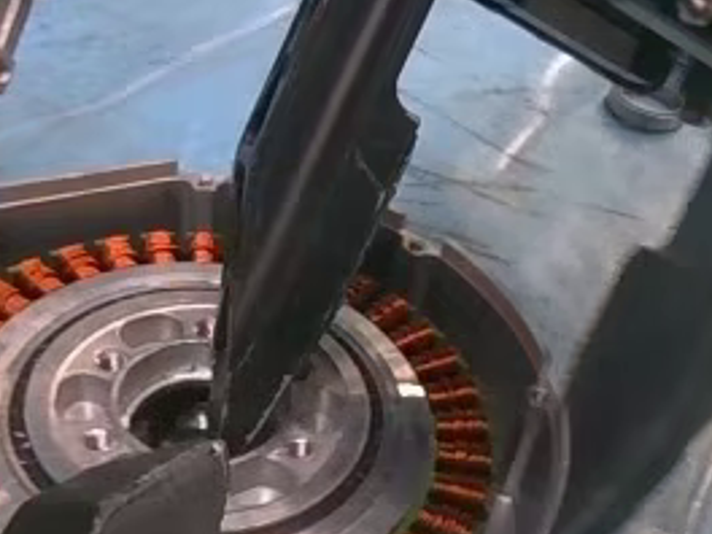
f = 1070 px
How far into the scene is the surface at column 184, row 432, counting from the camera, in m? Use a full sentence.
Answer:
From where the picture was taken, the surface at column 184, row 432 is about 0.146 m away.
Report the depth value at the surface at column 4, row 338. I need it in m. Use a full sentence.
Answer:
From the lens, the surface at column 4, row 338 is about 0.141 m away.
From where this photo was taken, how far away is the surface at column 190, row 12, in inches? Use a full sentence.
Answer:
From the lens, the surface at column 190, row 12 is about 11.1 in away.
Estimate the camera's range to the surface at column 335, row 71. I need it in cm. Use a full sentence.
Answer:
The surface at column 335, row 71 has a depth from the camera of 12.0 cm.
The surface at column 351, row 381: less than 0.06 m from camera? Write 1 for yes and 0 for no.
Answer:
0
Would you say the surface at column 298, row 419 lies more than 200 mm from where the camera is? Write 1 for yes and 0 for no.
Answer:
0
